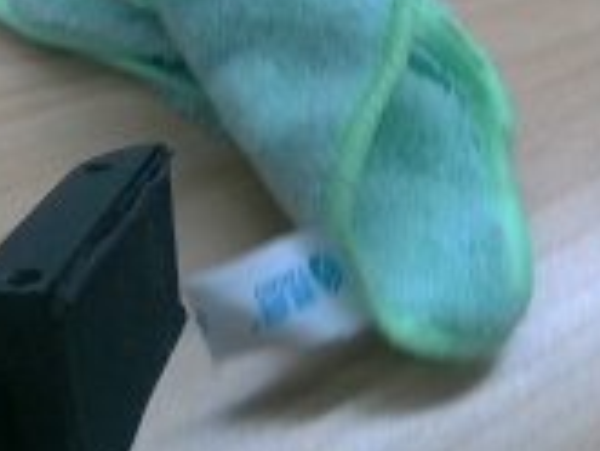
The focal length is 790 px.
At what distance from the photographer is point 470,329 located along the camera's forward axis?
5.83 inches

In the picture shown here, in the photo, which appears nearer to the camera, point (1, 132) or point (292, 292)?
point (292, 292)

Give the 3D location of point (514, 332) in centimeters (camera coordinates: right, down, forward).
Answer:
(4.7, 2.3, 16.8)

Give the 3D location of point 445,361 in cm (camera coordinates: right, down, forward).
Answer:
(3.1, 2.9, 16.5)

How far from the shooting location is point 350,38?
0.464ft

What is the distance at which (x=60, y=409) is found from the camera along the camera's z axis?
0.076 meters

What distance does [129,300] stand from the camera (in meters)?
0.090

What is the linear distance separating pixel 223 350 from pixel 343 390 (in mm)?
33

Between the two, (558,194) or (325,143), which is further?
(558,194)

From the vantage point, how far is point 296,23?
145mm

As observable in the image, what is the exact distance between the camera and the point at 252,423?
0.158 meters

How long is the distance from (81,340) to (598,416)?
0.119m

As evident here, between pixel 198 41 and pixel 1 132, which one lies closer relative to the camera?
pixel 198 41

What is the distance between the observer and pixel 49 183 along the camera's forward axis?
0.619 ft

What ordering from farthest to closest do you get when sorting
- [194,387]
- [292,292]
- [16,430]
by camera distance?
[194,387], [292,292], [16,430]

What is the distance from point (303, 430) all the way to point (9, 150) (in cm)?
9.8

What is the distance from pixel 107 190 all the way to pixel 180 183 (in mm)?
96

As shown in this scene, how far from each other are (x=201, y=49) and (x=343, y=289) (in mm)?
54

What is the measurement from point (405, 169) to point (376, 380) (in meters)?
0.044

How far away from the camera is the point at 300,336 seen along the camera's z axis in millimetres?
141

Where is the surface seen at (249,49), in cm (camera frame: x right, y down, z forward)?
(-0.9, -3.3, 15.0)

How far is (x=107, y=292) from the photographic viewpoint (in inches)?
3.31

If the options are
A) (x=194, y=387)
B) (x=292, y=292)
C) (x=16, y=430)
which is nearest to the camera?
(x=16, y=430)
